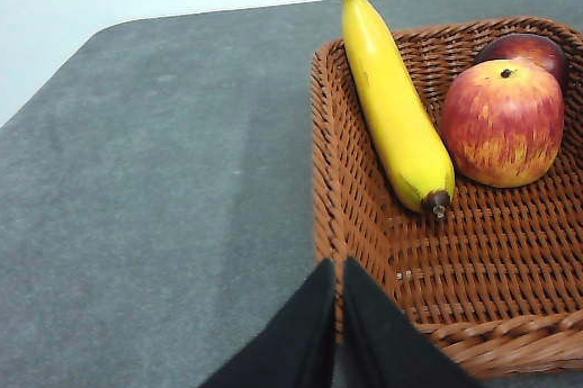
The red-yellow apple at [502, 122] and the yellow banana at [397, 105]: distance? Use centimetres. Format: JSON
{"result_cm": 6.8}
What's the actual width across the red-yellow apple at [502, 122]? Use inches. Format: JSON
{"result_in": 2.7}
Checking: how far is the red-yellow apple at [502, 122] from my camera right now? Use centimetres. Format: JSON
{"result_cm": 28.0}
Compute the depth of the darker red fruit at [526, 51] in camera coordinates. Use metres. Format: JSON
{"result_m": 0.331}
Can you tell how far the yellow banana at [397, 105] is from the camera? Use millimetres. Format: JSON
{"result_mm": 321}
